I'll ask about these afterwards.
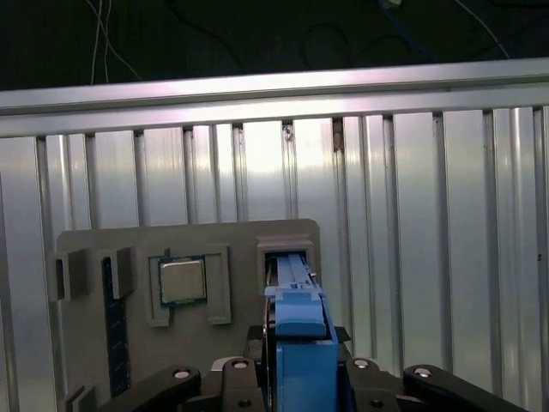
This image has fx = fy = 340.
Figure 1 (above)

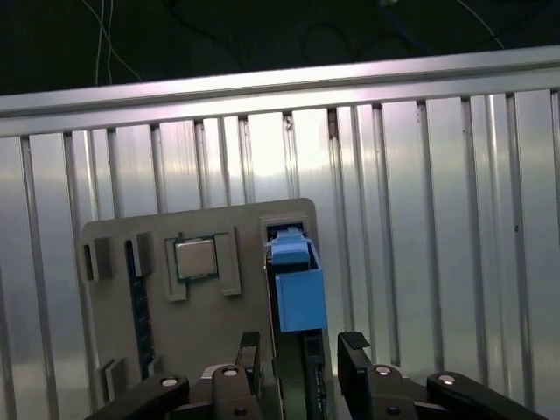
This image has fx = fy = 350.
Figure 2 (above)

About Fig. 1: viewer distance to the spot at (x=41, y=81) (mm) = 1104
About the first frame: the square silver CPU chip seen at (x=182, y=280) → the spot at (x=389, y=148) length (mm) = 193
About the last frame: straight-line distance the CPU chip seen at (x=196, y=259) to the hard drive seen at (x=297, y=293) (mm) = 162
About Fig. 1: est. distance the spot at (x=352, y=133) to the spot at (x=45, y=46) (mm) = 1248
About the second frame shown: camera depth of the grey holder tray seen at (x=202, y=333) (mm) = 306
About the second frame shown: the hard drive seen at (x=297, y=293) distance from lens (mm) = 153
